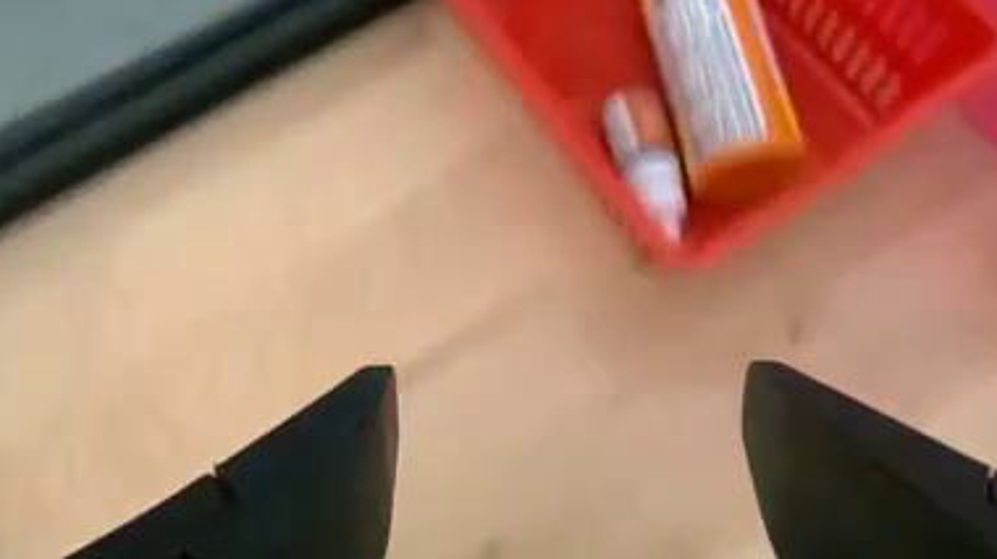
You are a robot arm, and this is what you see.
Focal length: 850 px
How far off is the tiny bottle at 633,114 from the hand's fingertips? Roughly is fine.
Roughly 165 mm.
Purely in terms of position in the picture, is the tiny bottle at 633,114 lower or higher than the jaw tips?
Higher.
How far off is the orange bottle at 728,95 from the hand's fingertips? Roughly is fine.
Roughly 158 mm.
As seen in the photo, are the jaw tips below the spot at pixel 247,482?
No.
